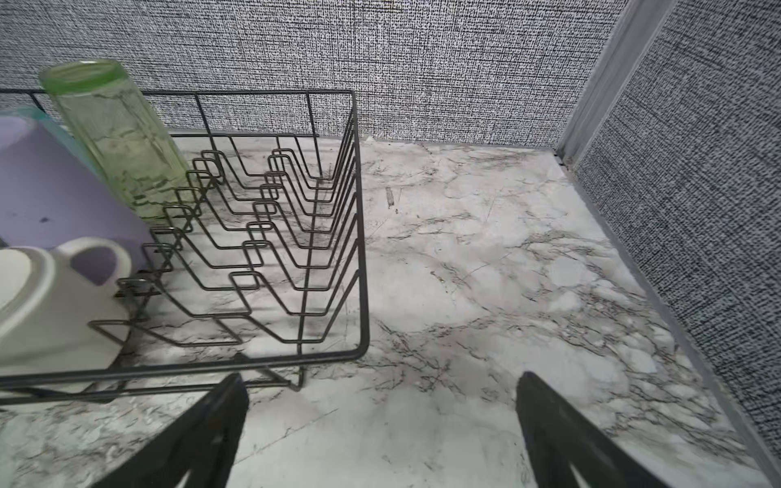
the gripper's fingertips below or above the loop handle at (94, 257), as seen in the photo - below
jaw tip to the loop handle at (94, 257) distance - 264 mm
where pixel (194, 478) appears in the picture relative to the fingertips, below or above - below
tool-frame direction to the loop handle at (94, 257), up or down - down
